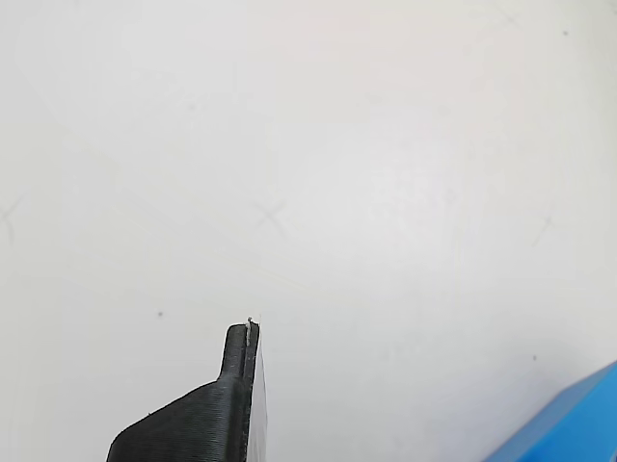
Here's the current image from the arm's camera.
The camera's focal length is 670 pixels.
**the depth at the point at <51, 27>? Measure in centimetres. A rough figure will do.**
approx. 30 cm

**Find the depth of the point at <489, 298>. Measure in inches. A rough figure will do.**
approx. 10 in

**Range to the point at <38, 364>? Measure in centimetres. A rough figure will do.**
approx. 23 cm

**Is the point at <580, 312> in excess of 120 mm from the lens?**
yes

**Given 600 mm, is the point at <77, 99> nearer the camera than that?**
yes

